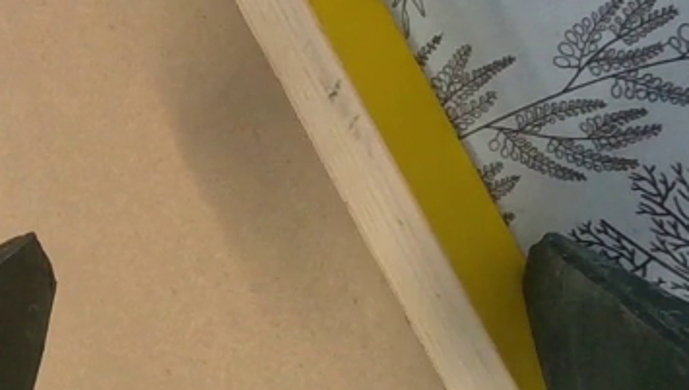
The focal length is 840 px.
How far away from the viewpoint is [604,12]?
132mm

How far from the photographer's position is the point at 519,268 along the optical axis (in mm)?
154

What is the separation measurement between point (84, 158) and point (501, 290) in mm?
111

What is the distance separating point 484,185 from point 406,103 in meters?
0.02

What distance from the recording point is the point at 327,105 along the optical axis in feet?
0.49

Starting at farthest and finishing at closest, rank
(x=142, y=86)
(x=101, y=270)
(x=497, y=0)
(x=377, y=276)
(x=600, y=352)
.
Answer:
(x=101, y=270), (x=142, y=86), (x=377, y=276), (x=497, y=0), (x=600, y=352)

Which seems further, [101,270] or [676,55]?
[101,270]

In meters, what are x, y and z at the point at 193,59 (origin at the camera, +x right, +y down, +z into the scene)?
(-0.031, -0.028, 0.171)

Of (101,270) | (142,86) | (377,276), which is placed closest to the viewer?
(377,276)

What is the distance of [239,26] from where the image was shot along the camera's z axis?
160mm

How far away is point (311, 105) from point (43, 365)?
0.494ft

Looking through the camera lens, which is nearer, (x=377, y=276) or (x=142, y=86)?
(x=377, y=276)

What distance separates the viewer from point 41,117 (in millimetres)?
211

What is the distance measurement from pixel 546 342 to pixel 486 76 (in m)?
0.05

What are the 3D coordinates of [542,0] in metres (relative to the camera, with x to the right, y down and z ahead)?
(0.032, -0.031, 0.136)

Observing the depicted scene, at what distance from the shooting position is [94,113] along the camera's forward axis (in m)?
0.20

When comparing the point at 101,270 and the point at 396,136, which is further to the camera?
the point at 101,270

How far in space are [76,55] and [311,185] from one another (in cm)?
7.1

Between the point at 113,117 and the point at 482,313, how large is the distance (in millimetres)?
98

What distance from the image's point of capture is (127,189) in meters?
0.20

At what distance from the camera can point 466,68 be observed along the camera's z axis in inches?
5.85

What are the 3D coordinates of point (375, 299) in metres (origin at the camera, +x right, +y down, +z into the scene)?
(0.006, 0.020, 0.165)

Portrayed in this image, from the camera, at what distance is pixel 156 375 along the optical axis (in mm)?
220
